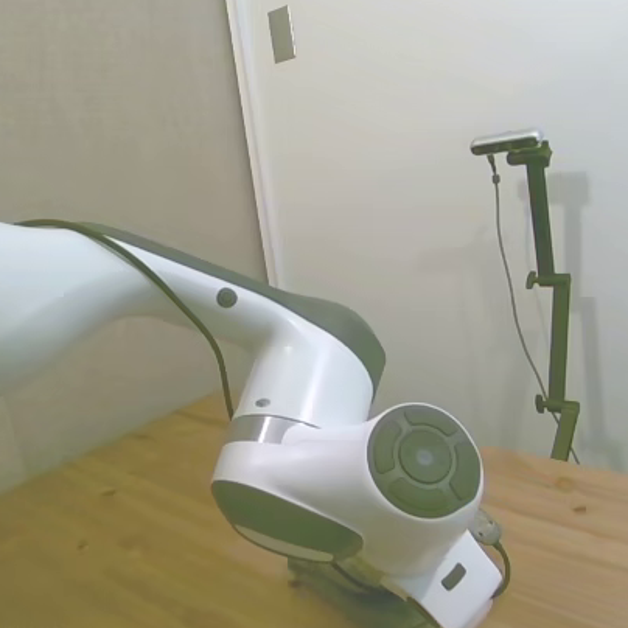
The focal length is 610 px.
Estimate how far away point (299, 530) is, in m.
0.382
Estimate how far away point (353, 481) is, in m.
0.362
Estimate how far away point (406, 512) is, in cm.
34.9
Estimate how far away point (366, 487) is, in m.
0.355
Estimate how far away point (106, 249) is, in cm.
38.1
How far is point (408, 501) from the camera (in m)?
0.346
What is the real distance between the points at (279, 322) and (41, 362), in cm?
16.1
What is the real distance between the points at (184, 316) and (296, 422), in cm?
11.1
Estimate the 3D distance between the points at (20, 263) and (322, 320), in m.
0.202
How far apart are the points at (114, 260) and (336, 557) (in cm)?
24.1
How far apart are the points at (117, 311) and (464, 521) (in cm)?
25.1
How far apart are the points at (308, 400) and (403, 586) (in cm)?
16.8
